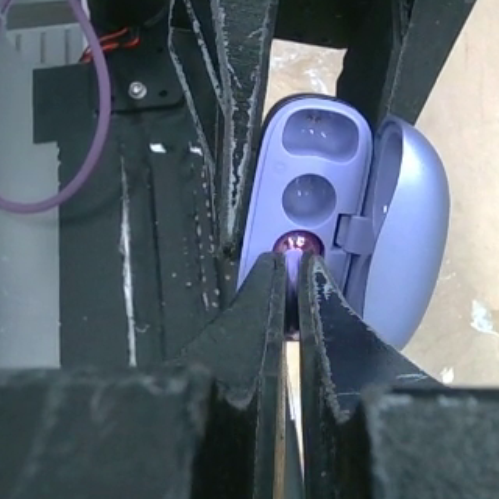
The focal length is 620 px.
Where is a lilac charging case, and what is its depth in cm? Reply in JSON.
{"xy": [340, 183], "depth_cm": 14.6}
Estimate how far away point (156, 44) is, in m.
0.491
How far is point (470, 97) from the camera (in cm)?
49.8
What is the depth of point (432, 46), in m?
0.149
